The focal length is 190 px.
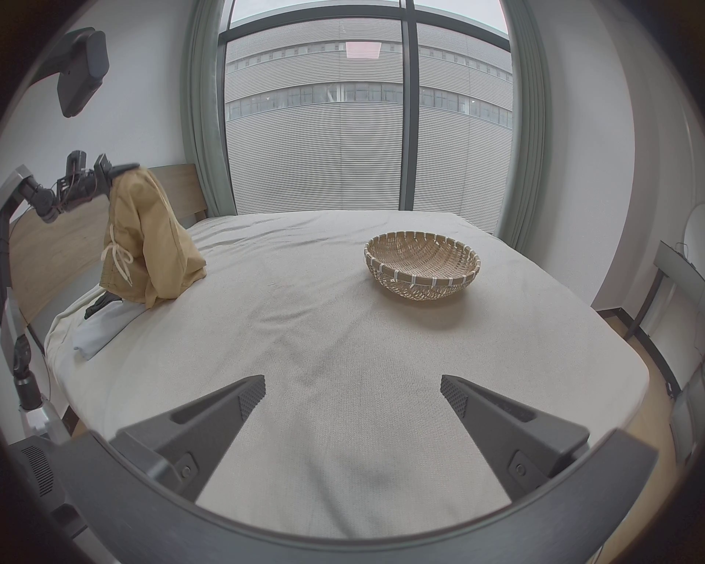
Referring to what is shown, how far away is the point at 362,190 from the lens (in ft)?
4.530

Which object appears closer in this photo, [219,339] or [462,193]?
[219,339]

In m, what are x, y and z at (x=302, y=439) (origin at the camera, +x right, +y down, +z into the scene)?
(-0.055, 0.177, 0.174)

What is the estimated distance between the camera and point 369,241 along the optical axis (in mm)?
483

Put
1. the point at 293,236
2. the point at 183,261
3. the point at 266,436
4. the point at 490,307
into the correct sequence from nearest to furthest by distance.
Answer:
the point at 266,436, the point at 490,307, the point at 183,261, the point at 293,236

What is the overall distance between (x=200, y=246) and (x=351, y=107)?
4.389ft

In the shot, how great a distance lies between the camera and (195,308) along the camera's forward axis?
1.237ft

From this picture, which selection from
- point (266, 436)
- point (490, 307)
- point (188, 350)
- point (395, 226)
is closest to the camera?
point (266, 436)

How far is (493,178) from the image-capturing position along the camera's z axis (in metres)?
1.177

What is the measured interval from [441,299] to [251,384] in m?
0.402

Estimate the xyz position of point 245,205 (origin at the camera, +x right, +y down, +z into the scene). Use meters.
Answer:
(-0.896, -0.653, 1.417)

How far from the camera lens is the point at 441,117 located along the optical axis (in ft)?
3.290

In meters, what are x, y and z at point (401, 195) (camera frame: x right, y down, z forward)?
(0.384, -0.668, 1.359)

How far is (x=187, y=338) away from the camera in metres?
0.298

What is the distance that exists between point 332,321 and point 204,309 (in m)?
0.312

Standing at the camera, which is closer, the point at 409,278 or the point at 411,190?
the point at 409,278

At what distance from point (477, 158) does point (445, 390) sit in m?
1.691

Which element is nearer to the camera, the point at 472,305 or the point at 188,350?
the point at 188,350

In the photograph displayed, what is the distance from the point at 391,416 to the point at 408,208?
1391 millimetres

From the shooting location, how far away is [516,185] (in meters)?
1.044

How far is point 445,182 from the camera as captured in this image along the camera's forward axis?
125.1cm

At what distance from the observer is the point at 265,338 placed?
0.311m

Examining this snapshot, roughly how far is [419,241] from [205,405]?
0.588m
